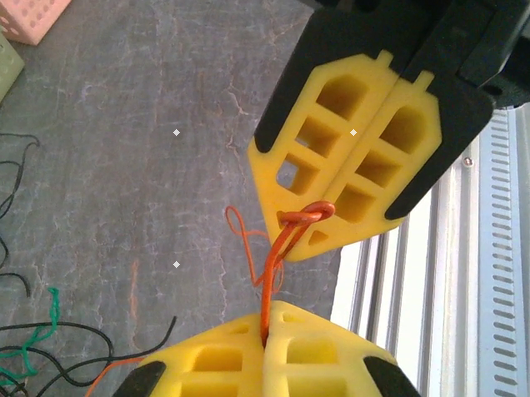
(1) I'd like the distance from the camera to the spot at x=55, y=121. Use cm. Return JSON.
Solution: {"estimate_cm": 37.1}
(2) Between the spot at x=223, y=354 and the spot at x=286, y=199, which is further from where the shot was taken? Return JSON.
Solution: {"estimate": "spot at x=286, y=199"}
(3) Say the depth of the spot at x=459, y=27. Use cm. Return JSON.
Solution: {"estimate_cm": 7.5}
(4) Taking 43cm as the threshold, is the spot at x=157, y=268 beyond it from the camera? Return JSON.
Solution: {"estimate": false}
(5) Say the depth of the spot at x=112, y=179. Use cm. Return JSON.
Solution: {"estimate_cm": 34.5}
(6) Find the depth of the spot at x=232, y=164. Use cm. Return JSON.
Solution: {"estimate_cm": 35.4}
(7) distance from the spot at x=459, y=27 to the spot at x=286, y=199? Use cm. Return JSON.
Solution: {"estimate_cm": 5.9}
